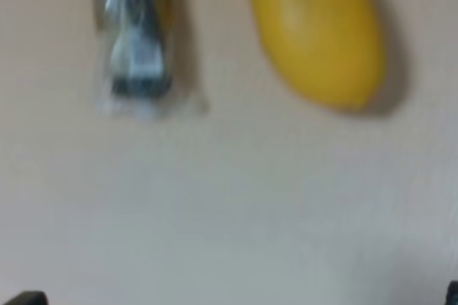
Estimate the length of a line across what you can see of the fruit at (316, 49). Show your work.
True span ≈ 5.9 cm
Edges: (265, 49), (383, 49)
Span in the image = 383 - 265 = 118 px
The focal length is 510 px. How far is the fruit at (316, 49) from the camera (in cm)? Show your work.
Depth = focal length × true span / span in the image = 510 × 5.9 / 118 = 25.5 cm
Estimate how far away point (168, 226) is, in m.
0.312
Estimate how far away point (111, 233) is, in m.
0.312
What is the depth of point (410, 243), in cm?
31.1
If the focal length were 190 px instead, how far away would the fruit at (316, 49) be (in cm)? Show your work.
Depth = focal length × true span / span in the image = 190 × 5.9 / 118 = 9.5 cm
